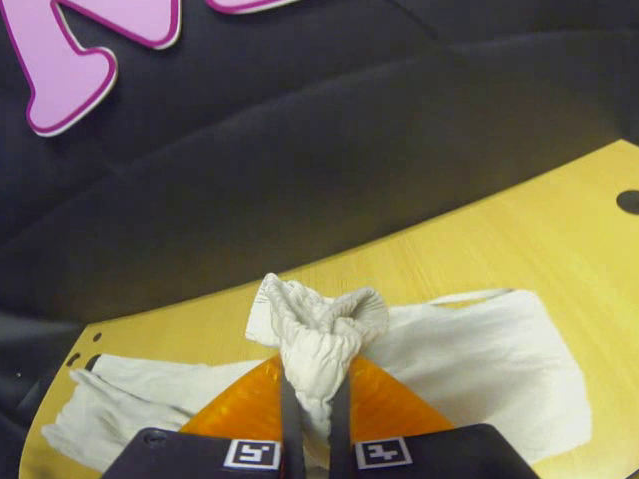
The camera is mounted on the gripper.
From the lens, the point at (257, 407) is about 97 millimetres away.
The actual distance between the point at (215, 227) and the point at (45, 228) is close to 376 millimetres.
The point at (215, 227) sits 498 millimetres from the camera.
